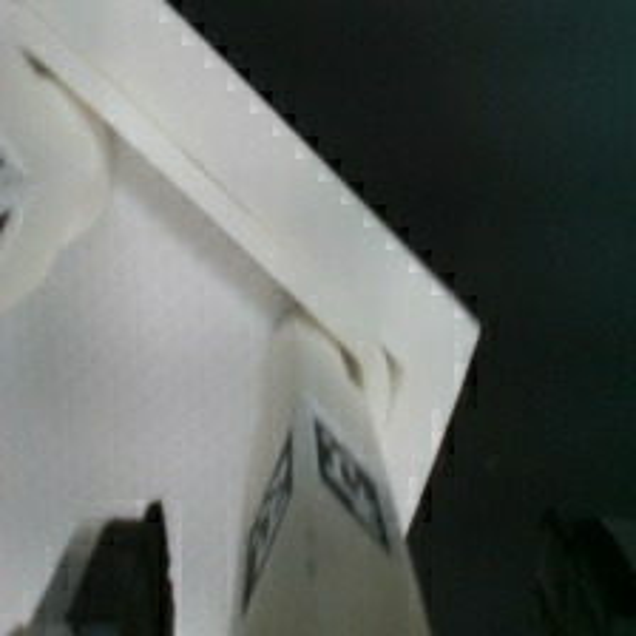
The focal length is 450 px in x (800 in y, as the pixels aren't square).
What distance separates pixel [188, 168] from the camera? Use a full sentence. From the lens, pixel [188, 168] is about 14.7 cm away.
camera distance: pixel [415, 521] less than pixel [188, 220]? no
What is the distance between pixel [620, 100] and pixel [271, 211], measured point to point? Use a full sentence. The real-world distance between pixel [620, 100] and pixel [271, 211] is approximately 14.7 cm.
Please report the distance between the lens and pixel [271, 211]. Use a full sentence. By my estimate, pixel [271, 211] is 15.2 cm from the camera.
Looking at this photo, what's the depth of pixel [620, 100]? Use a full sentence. Seen from the camera, pixel [620, 100] lies at a depth of 18.5 cm.
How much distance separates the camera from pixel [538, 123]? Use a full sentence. The estimated depth of pixel [538, 123] from the camera is 18.4 cm.
